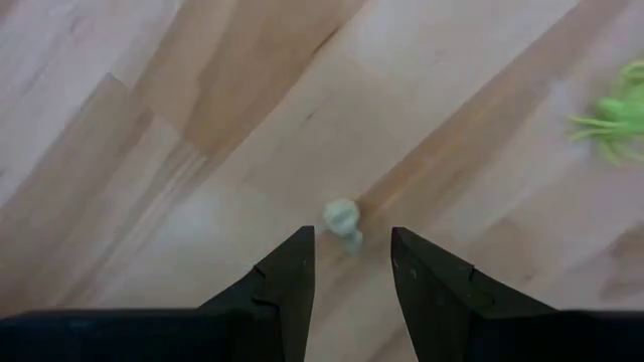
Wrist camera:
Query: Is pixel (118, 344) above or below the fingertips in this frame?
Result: Below
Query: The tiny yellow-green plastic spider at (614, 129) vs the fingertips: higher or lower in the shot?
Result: Higher
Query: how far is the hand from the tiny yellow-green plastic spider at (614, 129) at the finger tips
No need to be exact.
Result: Approx. 0.10 m
